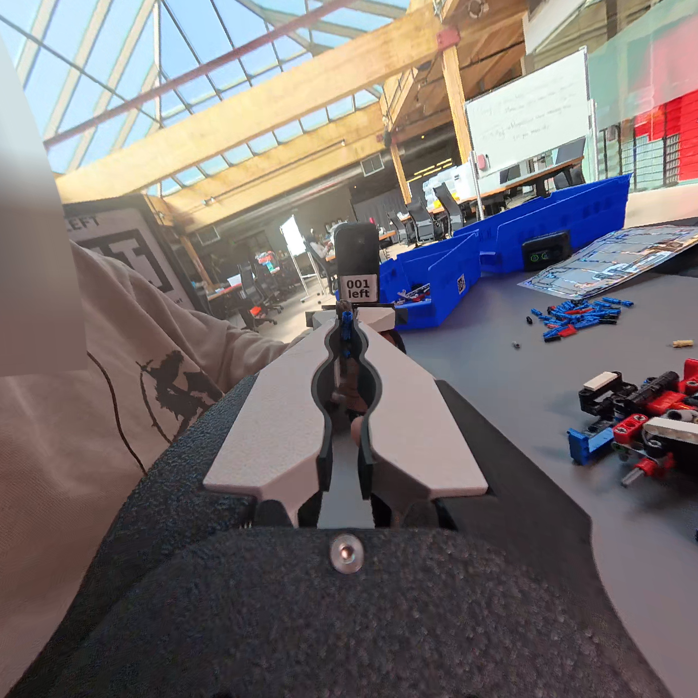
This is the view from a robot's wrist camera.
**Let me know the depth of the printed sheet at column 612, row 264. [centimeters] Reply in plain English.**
Close to 43.0 cm.

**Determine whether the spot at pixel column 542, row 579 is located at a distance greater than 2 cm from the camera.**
Yes

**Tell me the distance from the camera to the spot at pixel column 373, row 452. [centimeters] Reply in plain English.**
The depth is 7.2 cm.

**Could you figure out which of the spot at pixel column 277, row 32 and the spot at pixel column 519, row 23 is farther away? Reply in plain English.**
Probably the spot at pixel column 519, row 23.

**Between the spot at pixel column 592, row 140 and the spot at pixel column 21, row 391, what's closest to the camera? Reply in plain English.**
I'd say the spot at pixel column 21, row 391.

